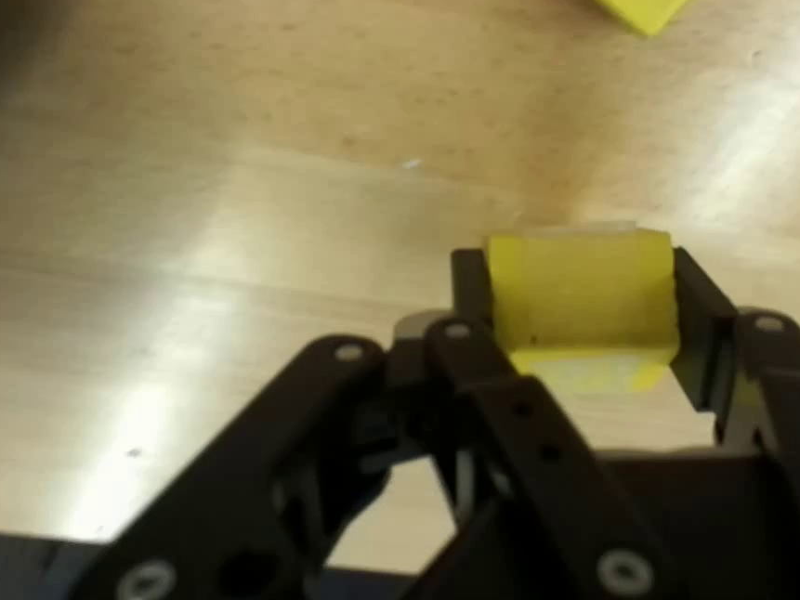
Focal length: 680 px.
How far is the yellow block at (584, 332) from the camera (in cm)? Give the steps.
Actual size: about 3.8 cm
Opposite edges: (578, 232), (588, 392)
Size in the image = sqrt((588 - 578)^2 + (392 - 232)^2) = 160 px
Distance = focal length * actual size / size in the image = 680 * 3.8 / 160 = 16.1 cm
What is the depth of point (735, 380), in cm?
12.0
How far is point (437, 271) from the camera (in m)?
0.215
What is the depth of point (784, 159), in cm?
19.9
